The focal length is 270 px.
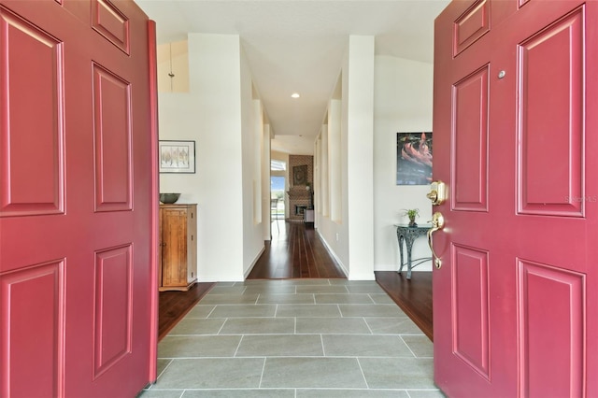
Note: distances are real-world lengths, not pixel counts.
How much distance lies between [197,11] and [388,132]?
2760 mm

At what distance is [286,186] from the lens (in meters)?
13.5

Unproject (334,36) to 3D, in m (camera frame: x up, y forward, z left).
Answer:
(2.01, 3.29, -0.43)

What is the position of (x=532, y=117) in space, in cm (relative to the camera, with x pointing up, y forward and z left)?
(26, 86, -75)

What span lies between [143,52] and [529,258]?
1.85 meters

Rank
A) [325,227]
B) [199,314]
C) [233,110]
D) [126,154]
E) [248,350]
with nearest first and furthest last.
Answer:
1. [126,154]
2. [248,350]
3. [199,314]
4. [233,110]
5. [325,227]

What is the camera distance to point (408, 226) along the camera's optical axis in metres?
3.47

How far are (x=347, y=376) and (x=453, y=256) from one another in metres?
0.89

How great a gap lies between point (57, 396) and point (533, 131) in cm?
182

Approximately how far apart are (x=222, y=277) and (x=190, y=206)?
0.96 m

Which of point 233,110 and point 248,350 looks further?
point 233,110

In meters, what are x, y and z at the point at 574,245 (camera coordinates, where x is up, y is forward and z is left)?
(-0.13, 0.73, -0.76)

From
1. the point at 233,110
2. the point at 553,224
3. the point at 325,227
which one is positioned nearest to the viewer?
the point at 553,224

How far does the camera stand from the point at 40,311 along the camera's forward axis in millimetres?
855

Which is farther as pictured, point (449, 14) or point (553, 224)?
point (449, 14)

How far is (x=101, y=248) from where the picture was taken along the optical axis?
3.53 feet

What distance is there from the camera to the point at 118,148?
1171mm

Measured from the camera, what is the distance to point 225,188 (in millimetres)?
3344

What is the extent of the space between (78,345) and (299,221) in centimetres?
1121

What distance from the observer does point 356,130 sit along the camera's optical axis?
3297mm

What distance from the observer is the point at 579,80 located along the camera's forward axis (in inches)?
28.6

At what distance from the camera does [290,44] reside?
3.47 metres
